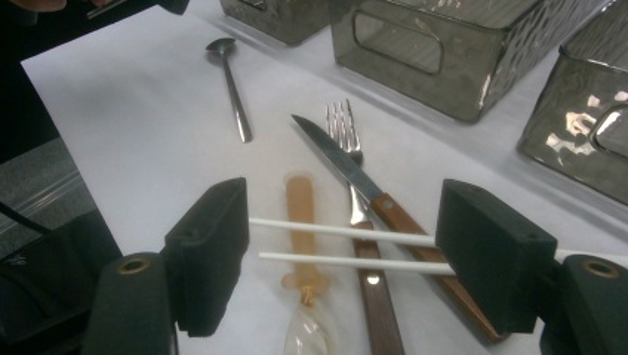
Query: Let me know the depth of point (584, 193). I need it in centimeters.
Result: It's about 19.8 cm away.
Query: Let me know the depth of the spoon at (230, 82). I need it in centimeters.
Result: It's about 31.3 cm away.
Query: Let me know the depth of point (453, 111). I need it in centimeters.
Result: It's about 24.6 cm away.
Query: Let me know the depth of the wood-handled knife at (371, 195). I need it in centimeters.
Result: It's about 21.0 cm away.
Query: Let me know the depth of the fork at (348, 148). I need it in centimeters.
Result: It's about 24.5 cm away.
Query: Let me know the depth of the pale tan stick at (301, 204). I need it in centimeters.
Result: It's about 20.7 cm away.
